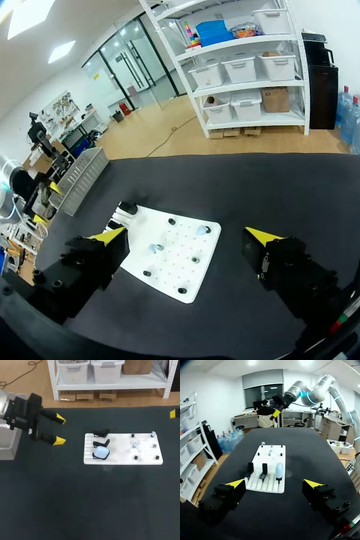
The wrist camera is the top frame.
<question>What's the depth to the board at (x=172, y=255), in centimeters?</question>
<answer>27.4 centimeters</answer>
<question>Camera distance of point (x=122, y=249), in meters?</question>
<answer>0.097 meters</answer>
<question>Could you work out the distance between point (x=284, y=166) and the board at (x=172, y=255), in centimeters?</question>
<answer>29.7 centimeters</answer>
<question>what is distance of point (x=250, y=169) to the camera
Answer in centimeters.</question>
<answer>32.8 centimeters</answer>
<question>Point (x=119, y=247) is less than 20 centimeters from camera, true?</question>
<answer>yes</answer>
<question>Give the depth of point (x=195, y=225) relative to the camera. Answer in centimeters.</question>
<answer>29.6 centimeters</answer>
